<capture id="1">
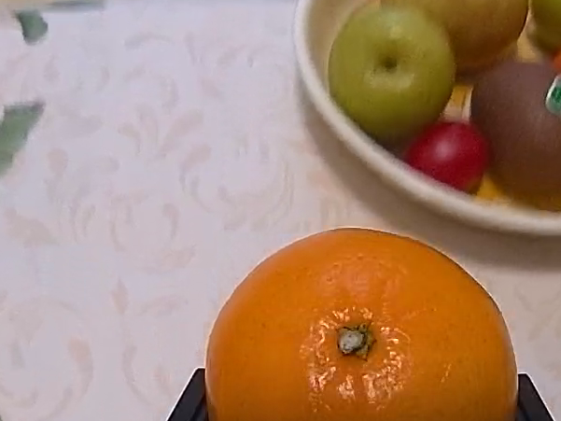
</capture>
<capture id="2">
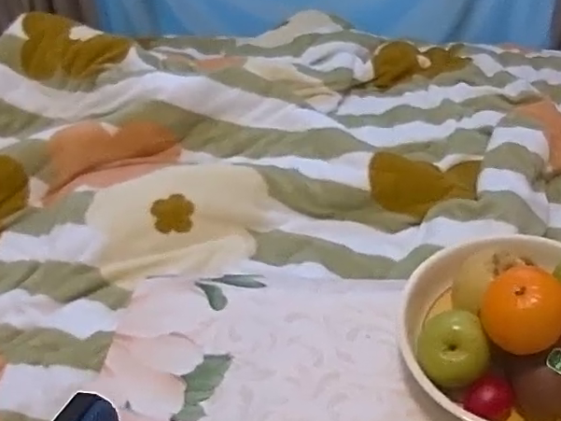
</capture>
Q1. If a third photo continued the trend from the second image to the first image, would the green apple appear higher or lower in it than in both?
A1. Higher.

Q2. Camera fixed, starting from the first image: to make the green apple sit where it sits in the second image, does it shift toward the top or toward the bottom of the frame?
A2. Toward the bottom.

